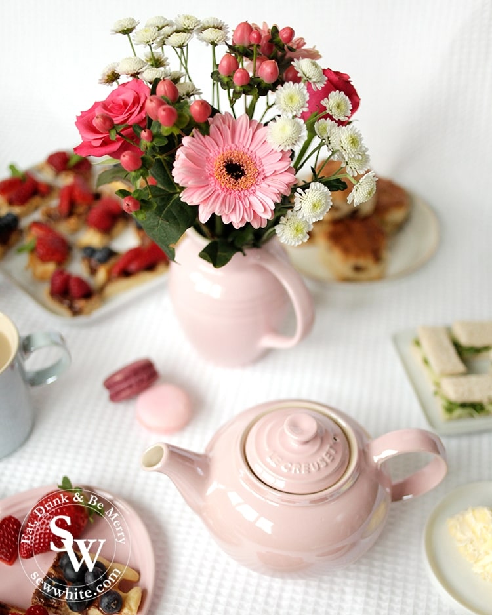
Seen from the camera, which is farther off, the teapot lid or the white round plate seen at column 399, row 248? Use a full sentence.
Answer: Of the teapot lid and the white round plate seen at column 399, row 248, the one with the larger depth is the white round plate.
Please report the distance between the lens and the pink teapot. Answer in centimetres. Roughly is fine. Use a full sentence.
Answer: Seen from the camera, the pink teapot lies at a depth of 70 centimetres.
Tell me how far it is between the white round plate seen at column 399, row 248 and the teapot lid seen at column 297, row 450. Answer in centimetres. Roughly is fine. Use a full sentence.
Answer: The distance from the white round plate seen at column 399, row 248 to the teapot lid seen at column 297, row 450 is 48 centimetres.
Let's figure out how wide the teapot lid is. Answer in centimetres. Roughly is fine. Use a full sentence.
Answer: The teapot lid measures 8 centimetres across.
Compute the real length of the pink teapot. Answer in centimetres. Roughly is fine. Use a full sentence.
Answer: Along its longest axis, the pink teapot measures 22 centimetres.
